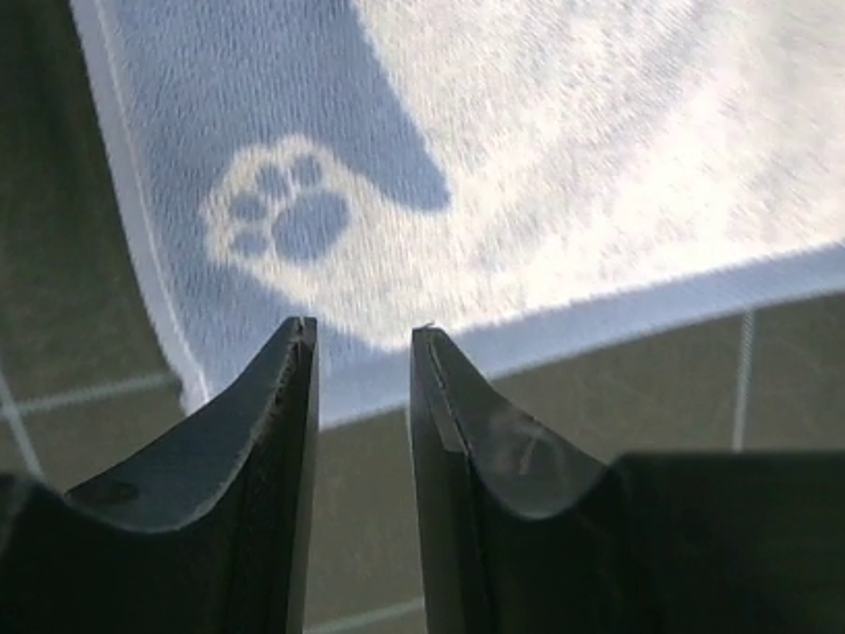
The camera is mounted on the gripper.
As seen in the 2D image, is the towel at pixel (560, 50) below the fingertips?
No.
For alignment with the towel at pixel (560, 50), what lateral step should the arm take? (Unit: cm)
About 4.7 cm to the right, I think.
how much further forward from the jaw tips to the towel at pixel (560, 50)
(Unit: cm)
I'd say 7.8 cm.
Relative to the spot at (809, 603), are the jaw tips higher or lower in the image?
The jaw tips are higher in the image.
